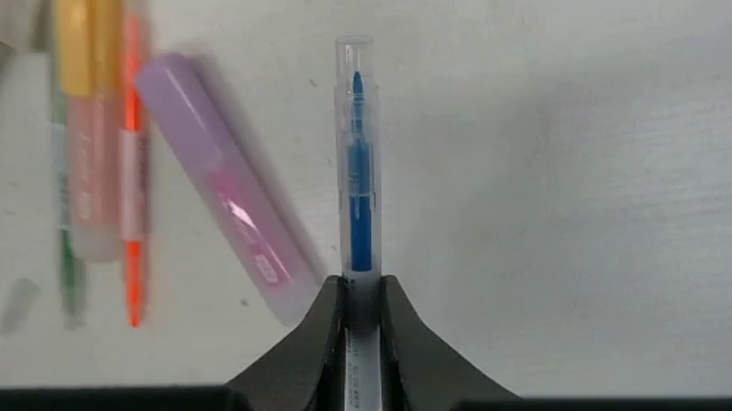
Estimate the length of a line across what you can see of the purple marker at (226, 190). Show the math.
True span ≈ 2.3 cm
Edge pixels: (206, 202), (255, 174)
Span in pixels = √((255 − 206)² + (202 − 174)²) = 56 px
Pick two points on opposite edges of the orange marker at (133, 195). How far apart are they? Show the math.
True span ≈ 13.8 cm
Edge pixels: (133, 14), (133, 325)
Span in pixels = 325 − 14 = 311 px
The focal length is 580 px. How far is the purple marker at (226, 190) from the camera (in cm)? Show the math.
Distance from the camera = focal length × true span / span in pixels = 580 × 2.3 / 56 = 23.8 cm
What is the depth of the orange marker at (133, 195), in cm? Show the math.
Distance from the camera = focal length × true span / span in pixels = 580 × 13.8 / 311 = 25.7 cm
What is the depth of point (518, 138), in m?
0.209
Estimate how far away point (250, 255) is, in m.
0.231
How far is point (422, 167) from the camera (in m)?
0.220
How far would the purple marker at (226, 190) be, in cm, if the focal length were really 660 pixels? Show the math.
Distance from the camera = focal length × true span / span in pixels = 660 × 2.3 / 56 = 27.1 cm
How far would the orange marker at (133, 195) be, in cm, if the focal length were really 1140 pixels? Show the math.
Distance from the camera = focal length × true span / span in pixels = 1140 × 13.8 / 311 = 50.6 cm
